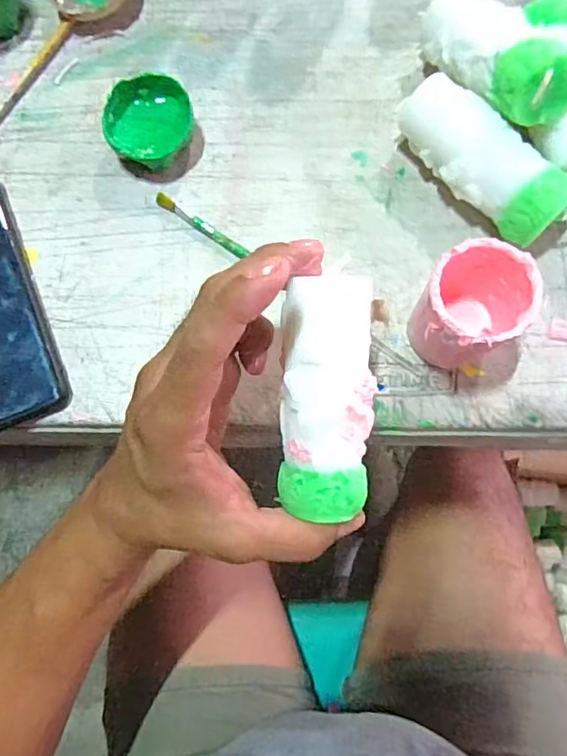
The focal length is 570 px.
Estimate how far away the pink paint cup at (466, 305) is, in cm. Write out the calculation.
Opposite edges: (415, 305), (542, 305)
True size ≈ 6.6 cm
Apparent size = 542 - 415 = 127 px
Distance = focal length · true size / apparent size = 570 · 6.6 / 127 = 29.6 cm
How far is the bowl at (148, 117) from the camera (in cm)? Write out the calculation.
Opposite edges: (149, 72), (150, 172)
True size ≈ 6.2 cm
Apparent size = √((150 - 149)² + (172 - 72)²) = 100 px
Distance = focal length · true size / apparent size = 570 · 6.2 / 100 = 35.3 cm
